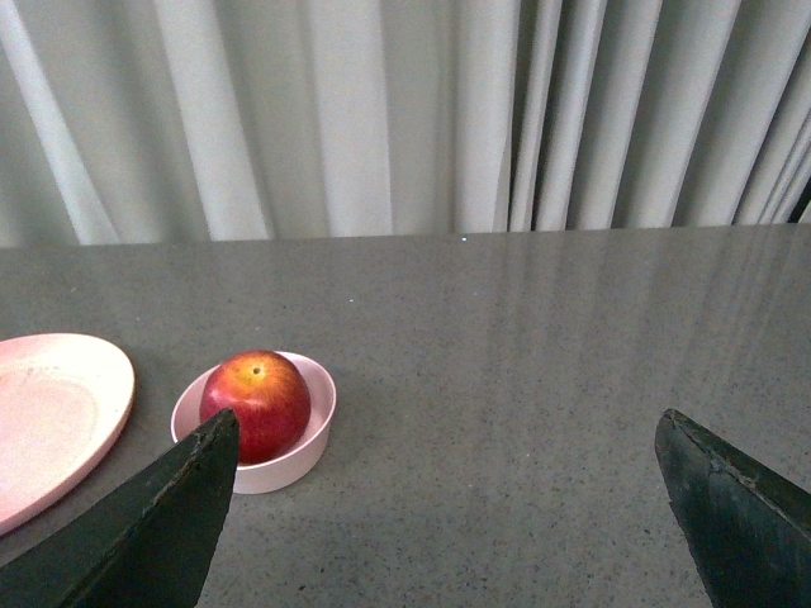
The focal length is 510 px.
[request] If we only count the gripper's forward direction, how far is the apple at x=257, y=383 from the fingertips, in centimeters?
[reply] 20.7 cm.
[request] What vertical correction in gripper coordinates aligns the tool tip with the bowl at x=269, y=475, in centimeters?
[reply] 20.8 cm down.
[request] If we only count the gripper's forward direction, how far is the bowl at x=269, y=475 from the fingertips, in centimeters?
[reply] 17.2 cm.
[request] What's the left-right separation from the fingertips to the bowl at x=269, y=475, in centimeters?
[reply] 10.5 cm left.
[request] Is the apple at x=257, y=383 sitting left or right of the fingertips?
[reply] Left.
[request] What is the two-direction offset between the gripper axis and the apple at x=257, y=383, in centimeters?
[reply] 11.3 cm left / 15.4 cm down.
